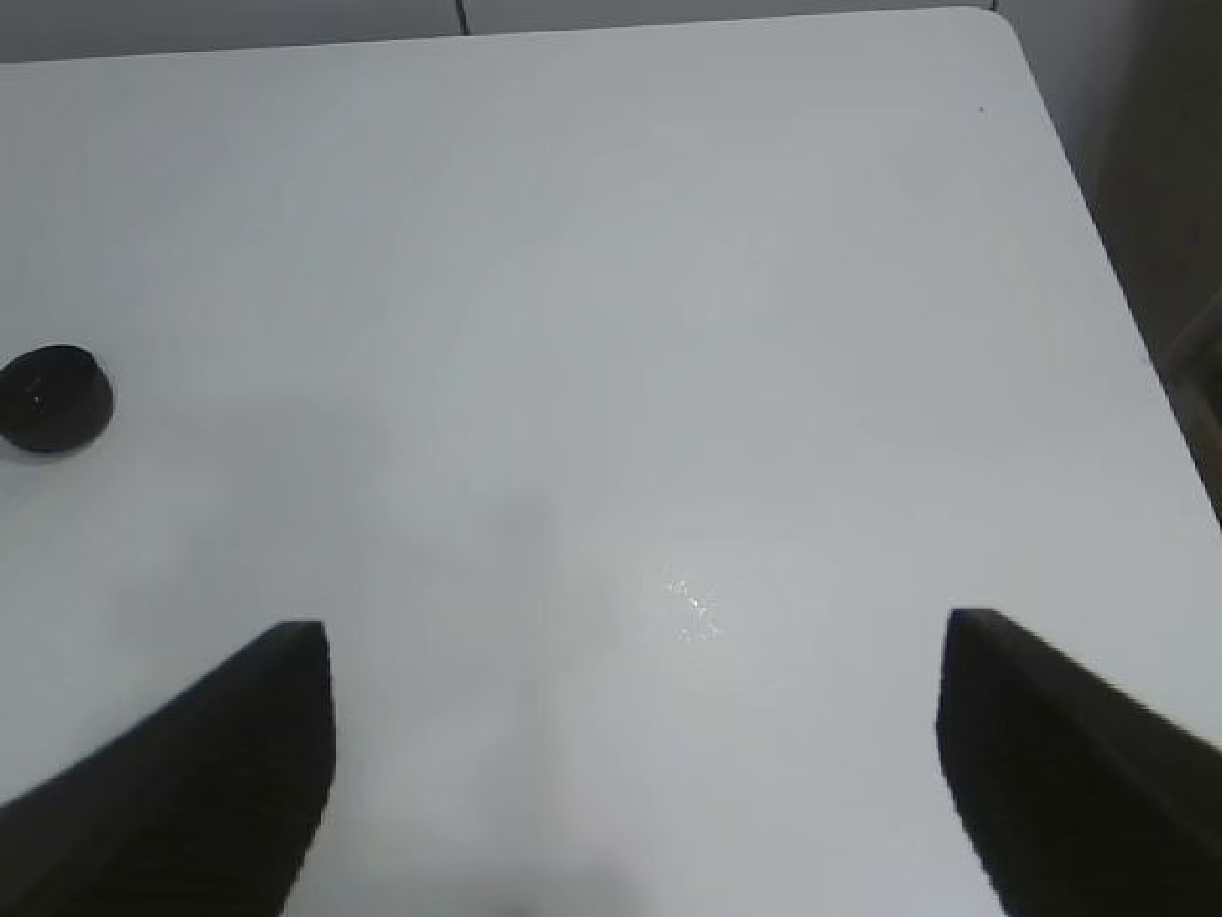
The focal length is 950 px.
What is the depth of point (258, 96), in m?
0.568
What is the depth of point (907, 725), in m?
0.353
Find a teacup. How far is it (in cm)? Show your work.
Position in the image: (52, 396)
Opposite edges: (57, 344), (57, 453)
Apparent size = 453 - 344 = 109 px
Physical size ≈ 4.9 cm
Distance = focal length * physical size / apparent size = 950 * 4.9 / 109 = 42.7 cm
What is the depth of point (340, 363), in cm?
45.3
